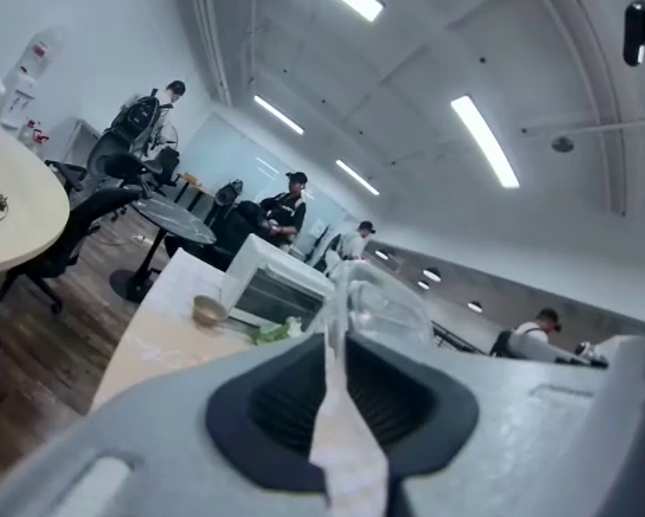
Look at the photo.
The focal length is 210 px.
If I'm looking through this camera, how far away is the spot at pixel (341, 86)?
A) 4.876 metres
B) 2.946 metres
B) 2.946 metres
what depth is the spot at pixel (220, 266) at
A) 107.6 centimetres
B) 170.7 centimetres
B) 170.7 centimetres
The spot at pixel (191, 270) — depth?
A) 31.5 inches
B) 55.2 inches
A) 31.5 inches
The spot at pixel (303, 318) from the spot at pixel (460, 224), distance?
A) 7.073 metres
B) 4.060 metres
B) 4.060 metres
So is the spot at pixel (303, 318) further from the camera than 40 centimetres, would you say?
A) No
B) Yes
B) Yes
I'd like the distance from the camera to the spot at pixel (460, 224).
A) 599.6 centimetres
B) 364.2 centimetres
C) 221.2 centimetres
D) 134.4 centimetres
B) 364.2 centimetres
